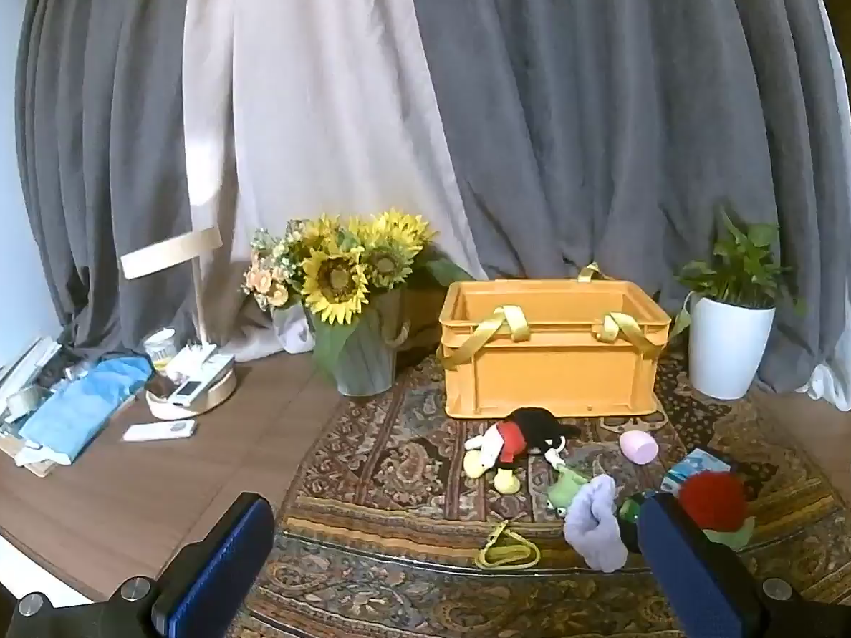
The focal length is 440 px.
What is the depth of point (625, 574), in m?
0.347
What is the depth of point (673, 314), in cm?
74.5
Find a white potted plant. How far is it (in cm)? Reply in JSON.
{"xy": [730, 329], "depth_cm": 53.8}
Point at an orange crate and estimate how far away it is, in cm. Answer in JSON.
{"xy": [549, 350], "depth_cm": 54.1}
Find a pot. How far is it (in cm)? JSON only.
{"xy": [367, 356], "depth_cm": 63.4}
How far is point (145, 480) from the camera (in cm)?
48.7
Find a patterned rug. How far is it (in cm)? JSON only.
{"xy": [460, 592], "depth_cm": 34.8}
